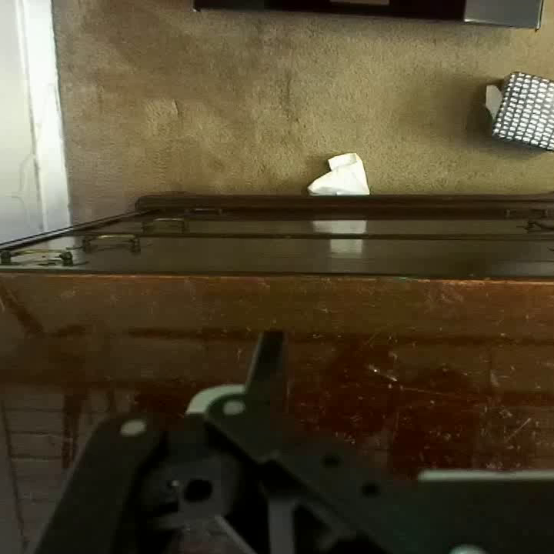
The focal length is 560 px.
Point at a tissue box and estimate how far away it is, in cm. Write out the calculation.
Location: (537, 112)
Edges: (521, 146), (538, 76)
Apparent span = √((538 - 521)² + (146 - 76)²) = 72 px
True span ≈ 12.9 cm
Distance from the camera = focal length · true span / apparent span = 560 · 12.9 / 72 = 100.3 cm
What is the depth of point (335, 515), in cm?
8.1
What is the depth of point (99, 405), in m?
0.487
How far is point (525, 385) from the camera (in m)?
0.440
